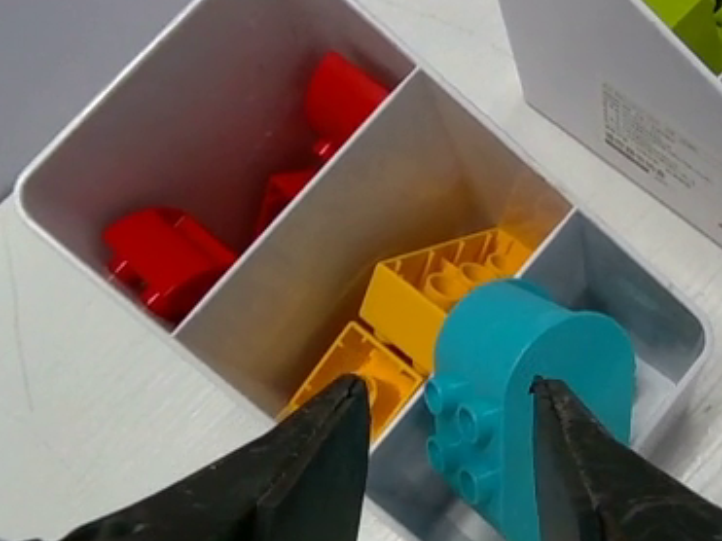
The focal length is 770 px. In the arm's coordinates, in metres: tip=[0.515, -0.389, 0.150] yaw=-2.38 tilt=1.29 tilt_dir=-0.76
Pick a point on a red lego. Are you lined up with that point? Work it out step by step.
Red lego: at (168, 257)
Going straight down, the gripper lands at: (469, 422)
Error right in the picture: about -0.079 m
Error up in the picture: about 0.046 m
Picture right, in the arm's axes = (cos(yaw), sin(yaw)) = (cos(-2.38), sin(-2.38)) = (-0.724, -0.690)
Picture up, in the arm's axes = (-sin(yaw), cos(yaw)) = (0.690, -0.724)
Move = error right * picture right + error up * picture up = -0.079 * (-0.724, -0.690) + 0.046 * (0.690, -0.724) = (0.089, 0.021) m
Goal = tip + move = (0.515, -0.389) + (0.089, 0.021) = (0.604, -0.368) m
Distance to move = sqrt(0.089^2 + 0.021^2) = 0.091 m
Lined up (within 0.02 m)? 0.091 >= 0.02, so no
